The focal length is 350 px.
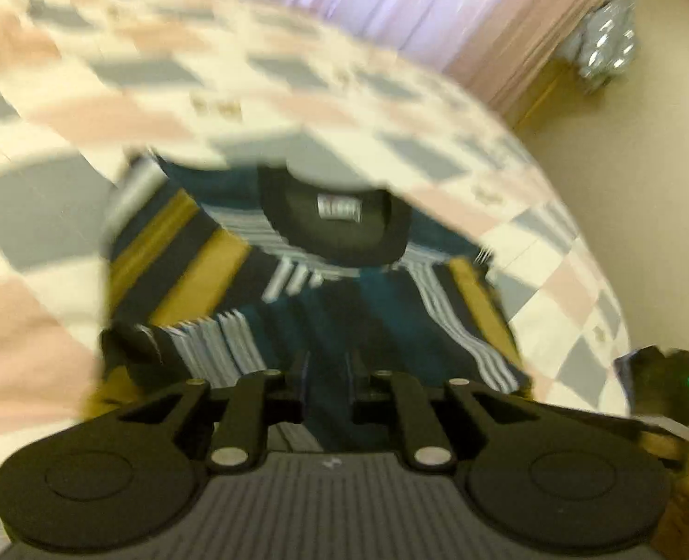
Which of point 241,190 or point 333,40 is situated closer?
point 241,190

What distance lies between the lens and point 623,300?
1.263 meters

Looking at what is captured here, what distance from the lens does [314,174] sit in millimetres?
390

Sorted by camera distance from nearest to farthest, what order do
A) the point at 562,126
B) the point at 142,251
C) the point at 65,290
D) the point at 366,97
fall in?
the point at 65,290 < the point at 142,251 < the point at 366,97 < the point at 562,126

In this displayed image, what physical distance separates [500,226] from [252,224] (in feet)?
1.352

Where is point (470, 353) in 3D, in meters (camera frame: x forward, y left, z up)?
(0.307, -0.118, -0.069)

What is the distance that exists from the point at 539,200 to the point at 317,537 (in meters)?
0.905

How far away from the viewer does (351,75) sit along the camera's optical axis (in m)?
0.654

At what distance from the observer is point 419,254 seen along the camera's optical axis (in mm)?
388

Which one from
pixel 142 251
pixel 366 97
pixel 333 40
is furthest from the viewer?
pixel 333 40

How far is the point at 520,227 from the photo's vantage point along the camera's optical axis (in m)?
0.554

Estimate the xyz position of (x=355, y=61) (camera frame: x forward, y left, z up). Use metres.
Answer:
(0.713, -0.031, 0.521)

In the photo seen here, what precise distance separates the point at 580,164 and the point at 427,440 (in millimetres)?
2022

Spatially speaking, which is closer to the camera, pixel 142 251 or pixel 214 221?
pixel 142 251

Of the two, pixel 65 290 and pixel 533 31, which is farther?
pixel 533 31

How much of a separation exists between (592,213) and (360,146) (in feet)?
5.239

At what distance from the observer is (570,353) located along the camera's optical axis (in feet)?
1.478

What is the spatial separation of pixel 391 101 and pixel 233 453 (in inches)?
29.33

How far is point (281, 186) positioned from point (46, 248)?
23.2cm

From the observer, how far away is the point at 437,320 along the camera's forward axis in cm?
32.0

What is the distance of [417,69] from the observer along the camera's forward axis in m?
0.925

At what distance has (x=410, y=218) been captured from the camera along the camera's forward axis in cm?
40.5

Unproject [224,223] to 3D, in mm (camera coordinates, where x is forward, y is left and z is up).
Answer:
(291, 105, 49)
